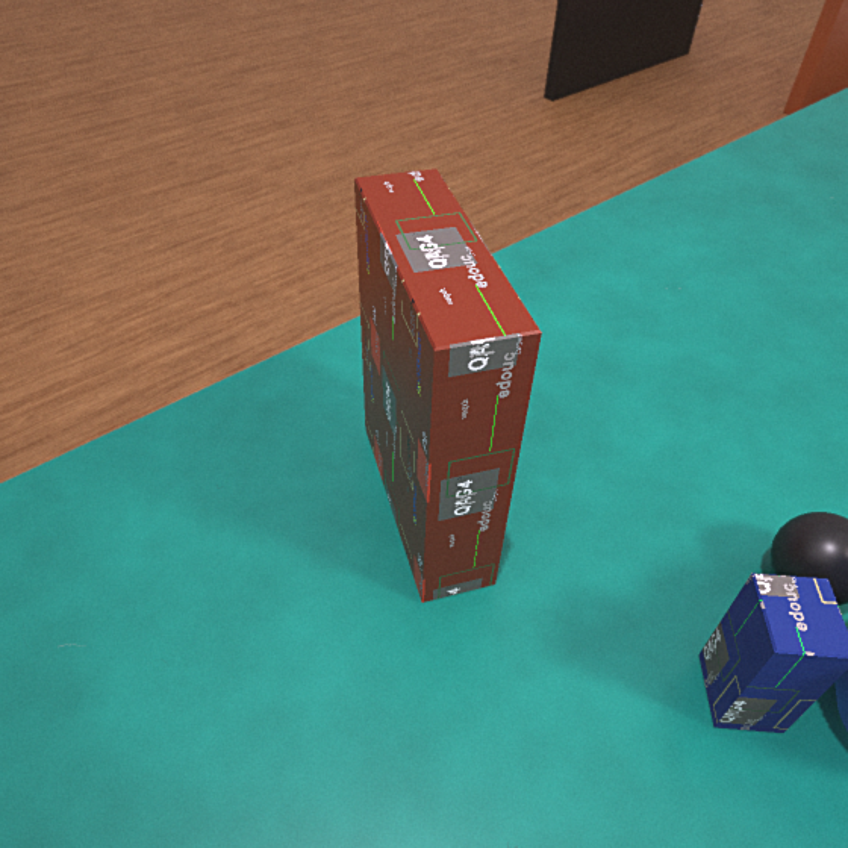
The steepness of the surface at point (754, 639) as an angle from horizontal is 90 degrees.
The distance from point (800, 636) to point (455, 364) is 155 mm.
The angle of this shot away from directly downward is 44 degrees.
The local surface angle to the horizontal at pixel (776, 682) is 90 degrees.
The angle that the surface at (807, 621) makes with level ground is 0 degrees.
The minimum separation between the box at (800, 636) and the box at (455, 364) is 94 mm.
